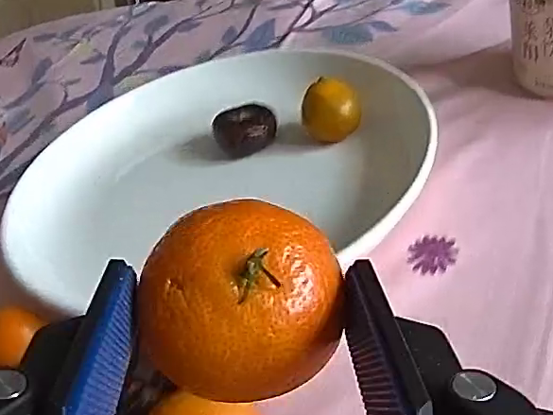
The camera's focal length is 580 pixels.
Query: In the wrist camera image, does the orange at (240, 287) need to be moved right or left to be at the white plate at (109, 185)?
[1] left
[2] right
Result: [1] left
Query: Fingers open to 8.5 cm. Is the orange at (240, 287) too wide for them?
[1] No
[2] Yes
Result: [1] No
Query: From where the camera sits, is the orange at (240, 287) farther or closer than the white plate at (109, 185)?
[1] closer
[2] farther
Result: [1] closer
